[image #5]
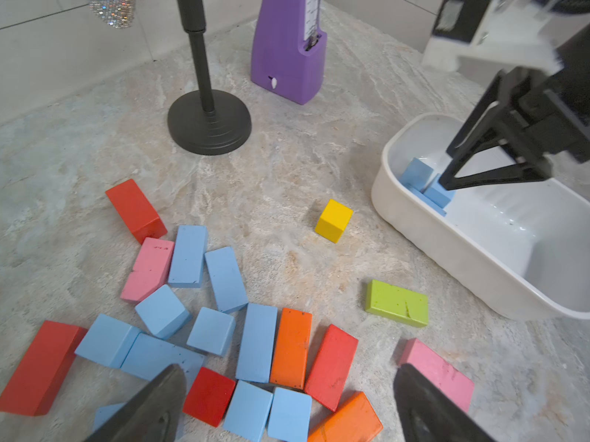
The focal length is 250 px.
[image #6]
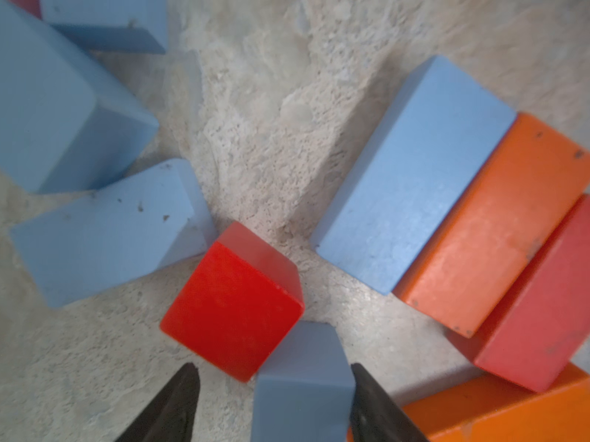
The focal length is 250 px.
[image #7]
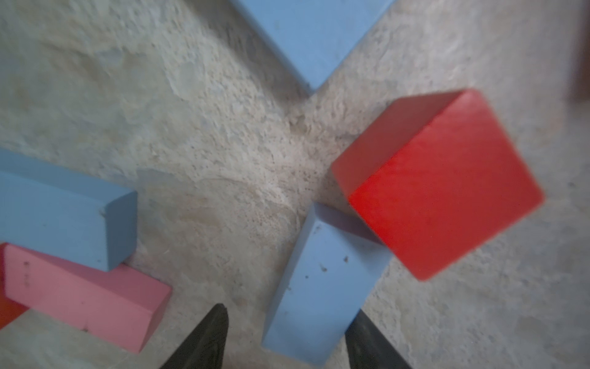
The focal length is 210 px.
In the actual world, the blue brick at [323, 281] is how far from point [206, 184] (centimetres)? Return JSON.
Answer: {"estimate_cm": 5.3}
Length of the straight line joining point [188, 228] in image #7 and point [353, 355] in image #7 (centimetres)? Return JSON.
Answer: {"estimate_cm": 8.0}
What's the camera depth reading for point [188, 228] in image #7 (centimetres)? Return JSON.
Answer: {"estimate_cm": 8.4}
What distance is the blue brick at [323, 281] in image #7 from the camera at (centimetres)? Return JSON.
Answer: {"estimate_cm": 7.1}
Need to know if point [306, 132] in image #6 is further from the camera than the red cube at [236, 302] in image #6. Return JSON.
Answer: {"estimate": true}
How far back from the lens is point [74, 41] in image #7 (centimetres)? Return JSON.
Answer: {"estimate_cm": 6.5}
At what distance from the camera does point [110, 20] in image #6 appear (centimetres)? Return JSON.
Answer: {"estimate_cm": 6.1}
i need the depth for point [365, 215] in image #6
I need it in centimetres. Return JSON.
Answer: {"estimate_cm": 7.5}
